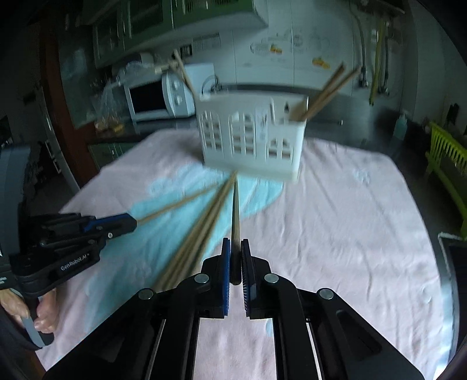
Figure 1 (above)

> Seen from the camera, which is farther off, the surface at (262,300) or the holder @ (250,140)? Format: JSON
{"value": "holder @ (250,140)"}
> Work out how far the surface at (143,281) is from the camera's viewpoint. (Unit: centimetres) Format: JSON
{"value_cm": 18.7}
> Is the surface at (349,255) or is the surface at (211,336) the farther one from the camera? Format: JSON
{"value": "surface at (349,255)"}
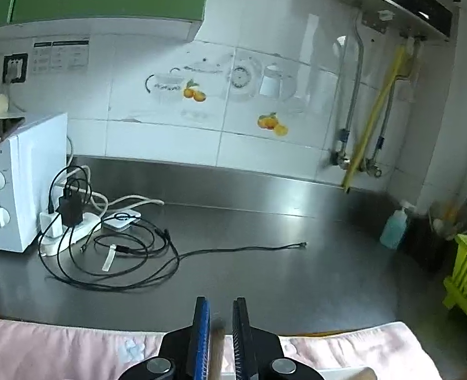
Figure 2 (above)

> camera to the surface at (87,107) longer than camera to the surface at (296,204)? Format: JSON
{"value": false}
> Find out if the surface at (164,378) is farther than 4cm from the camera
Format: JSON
{"value": true}
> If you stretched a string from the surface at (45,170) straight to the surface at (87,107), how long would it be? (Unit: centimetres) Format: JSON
{"value_cm": 26.2}
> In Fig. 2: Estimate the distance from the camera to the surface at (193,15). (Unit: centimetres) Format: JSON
{"value_cm": 45.7}
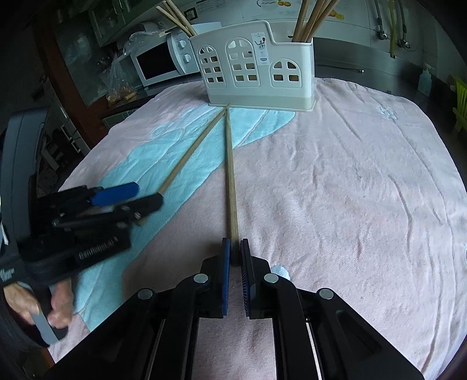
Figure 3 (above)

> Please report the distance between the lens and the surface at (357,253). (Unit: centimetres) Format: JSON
{"value_cm": 10.3}
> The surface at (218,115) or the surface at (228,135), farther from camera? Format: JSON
{"value": "surface at (218,115)"}
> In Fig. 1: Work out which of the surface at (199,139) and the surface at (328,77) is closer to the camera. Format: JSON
{"value": "surface at (199,139)"}
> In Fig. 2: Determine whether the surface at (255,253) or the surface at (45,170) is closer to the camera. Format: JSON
{"value": "surface at (45,170)"}
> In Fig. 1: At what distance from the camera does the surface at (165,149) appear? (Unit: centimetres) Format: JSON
{"value_cm": 46.5}
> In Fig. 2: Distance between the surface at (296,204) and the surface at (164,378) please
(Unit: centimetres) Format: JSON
{"value_cm": 94.0}
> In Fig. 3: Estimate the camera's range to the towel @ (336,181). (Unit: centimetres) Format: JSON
{"value_cm": 14.4}
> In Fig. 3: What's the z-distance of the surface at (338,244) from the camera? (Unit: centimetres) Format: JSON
{"value_cm": 11.1}
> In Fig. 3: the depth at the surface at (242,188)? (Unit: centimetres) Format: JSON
{"value_cm": 16.4}
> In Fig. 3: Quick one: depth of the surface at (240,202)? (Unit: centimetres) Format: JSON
{"value_cm": 15.4}
